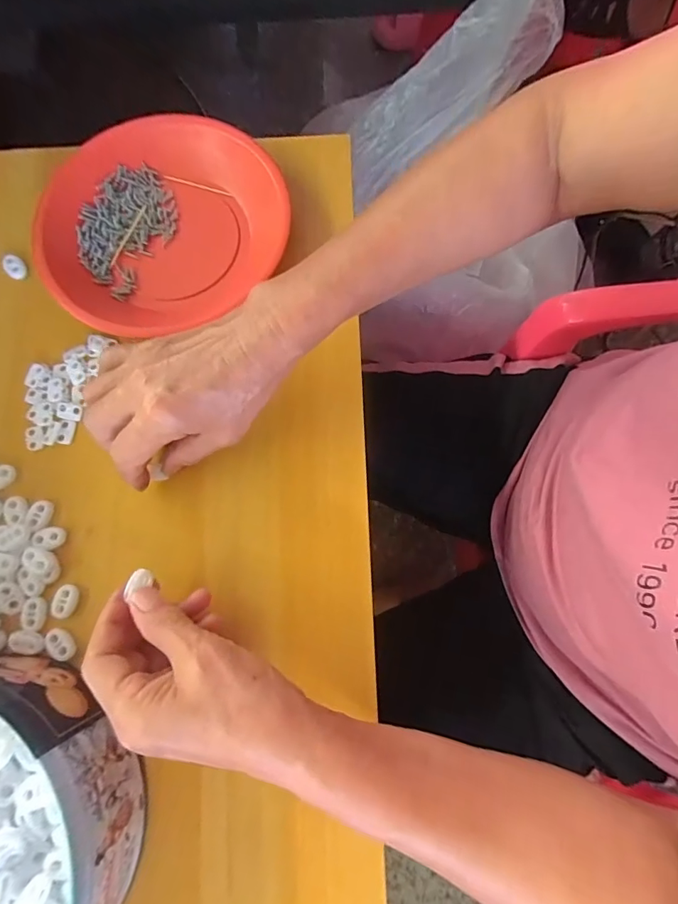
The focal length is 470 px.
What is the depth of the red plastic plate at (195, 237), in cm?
37.7
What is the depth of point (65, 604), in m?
0.314
